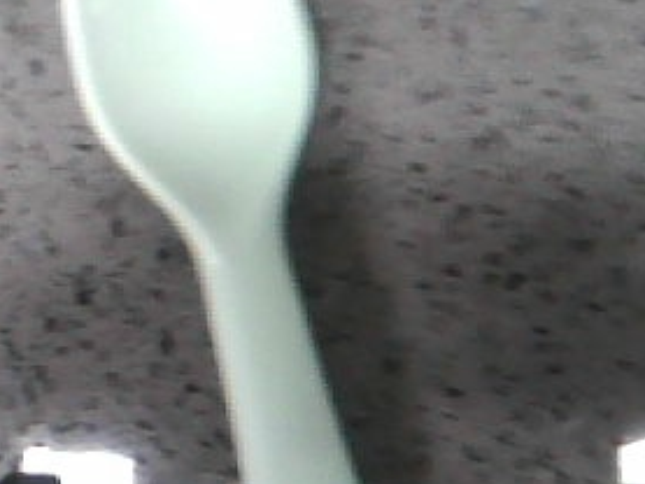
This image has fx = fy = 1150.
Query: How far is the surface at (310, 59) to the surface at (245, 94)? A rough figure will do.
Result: 0.01m.
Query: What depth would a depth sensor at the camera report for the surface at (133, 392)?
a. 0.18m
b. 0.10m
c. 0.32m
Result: a.
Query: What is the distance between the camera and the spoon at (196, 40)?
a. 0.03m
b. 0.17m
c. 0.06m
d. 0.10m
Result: b.
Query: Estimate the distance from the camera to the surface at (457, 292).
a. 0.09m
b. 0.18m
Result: b.
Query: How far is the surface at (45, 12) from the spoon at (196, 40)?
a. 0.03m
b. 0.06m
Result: a.
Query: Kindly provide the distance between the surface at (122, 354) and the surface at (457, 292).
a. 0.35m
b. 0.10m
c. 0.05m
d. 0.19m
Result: c.
